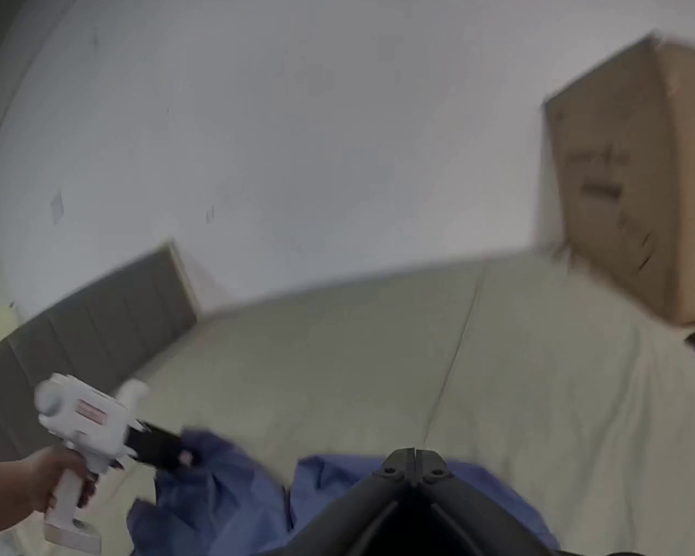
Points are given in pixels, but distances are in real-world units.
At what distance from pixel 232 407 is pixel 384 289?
54.4 cm

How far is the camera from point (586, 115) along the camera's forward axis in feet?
1.65

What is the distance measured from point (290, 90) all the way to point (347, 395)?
39.63 inches

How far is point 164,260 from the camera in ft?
3.98

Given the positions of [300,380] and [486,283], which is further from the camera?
[486,283]

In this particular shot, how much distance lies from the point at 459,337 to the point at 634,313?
34.4 centimetres

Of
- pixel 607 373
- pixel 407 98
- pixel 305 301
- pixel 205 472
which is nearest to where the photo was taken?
pixel 607 373

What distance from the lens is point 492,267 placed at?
2.759 feet

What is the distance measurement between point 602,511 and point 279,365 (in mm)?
615

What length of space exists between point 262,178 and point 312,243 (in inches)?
12.12

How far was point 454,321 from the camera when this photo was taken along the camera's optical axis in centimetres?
58.3

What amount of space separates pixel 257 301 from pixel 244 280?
104mm

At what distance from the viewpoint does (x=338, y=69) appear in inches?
35.80

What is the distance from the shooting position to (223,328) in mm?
1086

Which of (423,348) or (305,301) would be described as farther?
(305,301)

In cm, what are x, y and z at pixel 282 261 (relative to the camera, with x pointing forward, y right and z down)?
(117.2, -24.5, -6.5)

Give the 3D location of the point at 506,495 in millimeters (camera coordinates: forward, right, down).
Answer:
(201, 135, 193)

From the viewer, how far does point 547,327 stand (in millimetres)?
453

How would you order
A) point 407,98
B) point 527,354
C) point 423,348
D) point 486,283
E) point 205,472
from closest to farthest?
point 205,472
point 527,354
point 423,348
point 486,283
point 407,98

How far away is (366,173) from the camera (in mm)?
990

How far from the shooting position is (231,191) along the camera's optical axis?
1145 mm

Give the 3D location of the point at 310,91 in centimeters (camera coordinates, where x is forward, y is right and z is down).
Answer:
(95.6, -15.3, -63.6)

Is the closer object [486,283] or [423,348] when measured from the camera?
[423,348]
